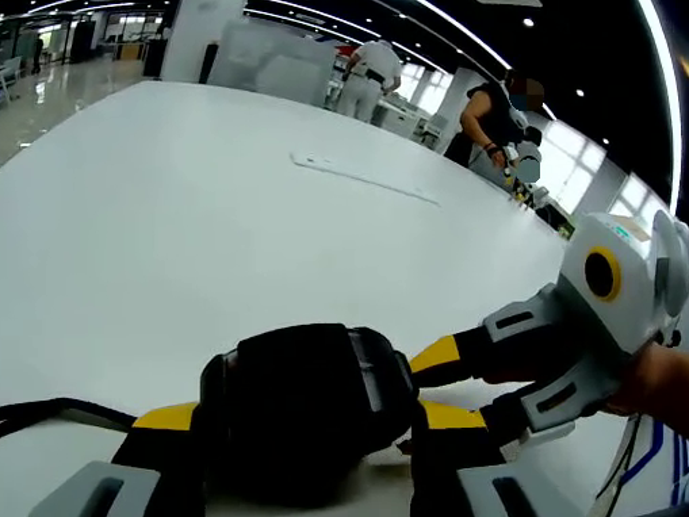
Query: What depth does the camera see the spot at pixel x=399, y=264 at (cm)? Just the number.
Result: 32.0
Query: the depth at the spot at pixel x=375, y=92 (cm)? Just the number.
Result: 238.7
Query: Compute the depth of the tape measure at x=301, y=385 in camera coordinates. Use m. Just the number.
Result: 0.074
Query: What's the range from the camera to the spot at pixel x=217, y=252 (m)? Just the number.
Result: 0.223
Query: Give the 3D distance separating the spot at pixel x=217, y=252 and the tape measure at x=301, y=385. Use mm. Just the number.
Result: 181
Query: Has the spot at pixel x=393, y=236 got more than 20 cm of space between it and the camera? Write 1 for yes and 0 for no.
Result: 1
